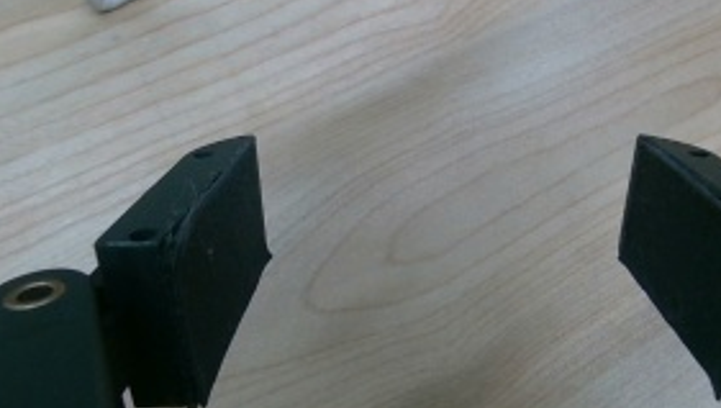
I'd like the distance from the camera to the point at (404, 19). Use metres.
roughly 0.158 metres
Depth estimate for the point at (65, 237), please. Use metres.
roughly 0.140 metres
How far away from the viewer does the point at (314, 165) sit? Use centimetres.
roughly 14.3 centimetres
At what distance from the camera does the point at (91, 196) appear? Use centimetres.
roughly 14.4 centimetres
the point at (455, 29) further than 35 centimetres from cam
nope
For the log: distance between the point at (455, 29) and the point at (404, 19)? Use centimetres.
roughly 1.5 centimetres
